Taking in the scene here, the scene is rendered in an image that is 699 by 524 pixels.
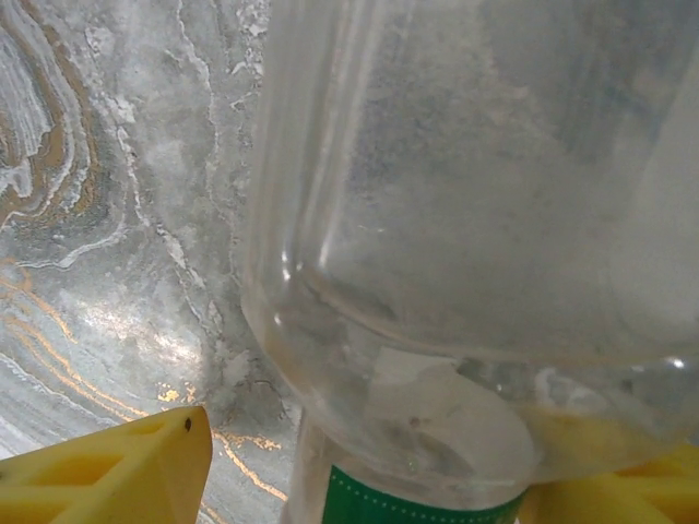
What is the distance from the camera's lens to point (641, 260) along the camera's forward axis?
0.09 m

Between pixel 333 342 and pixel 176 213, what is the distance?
1.86 inches

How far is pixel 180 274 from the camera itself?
101mm

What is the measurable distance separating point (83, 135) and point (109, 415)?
7.0 cm

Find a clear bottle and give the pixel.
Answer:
(470, 197)

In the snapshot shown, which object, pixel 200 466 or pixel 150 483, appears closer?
pixel 150 483

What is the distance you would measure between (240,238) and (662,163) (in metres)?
0.09

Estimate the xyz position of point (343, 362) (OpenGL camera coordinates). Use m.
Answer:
(-0.002, -0.023, -0.098)

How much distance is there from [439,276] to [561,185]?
0.106 ft

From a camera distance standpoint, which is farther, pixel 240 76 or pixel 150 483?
pixel 240 76

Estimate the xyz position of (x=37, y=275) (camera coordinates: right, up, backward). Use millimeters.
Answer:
(-78, -3, -105)

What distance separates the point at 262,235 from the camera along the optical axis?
0.322 ft

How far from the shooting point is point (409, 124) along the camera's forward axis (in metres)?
0.09

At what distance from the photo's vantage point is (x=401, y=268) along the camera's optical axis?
96mm

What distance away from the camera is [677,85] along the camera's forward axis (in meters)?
0.09

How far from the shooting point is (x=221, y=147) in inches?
3.76

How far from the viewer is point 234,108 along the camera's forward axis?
0.09m
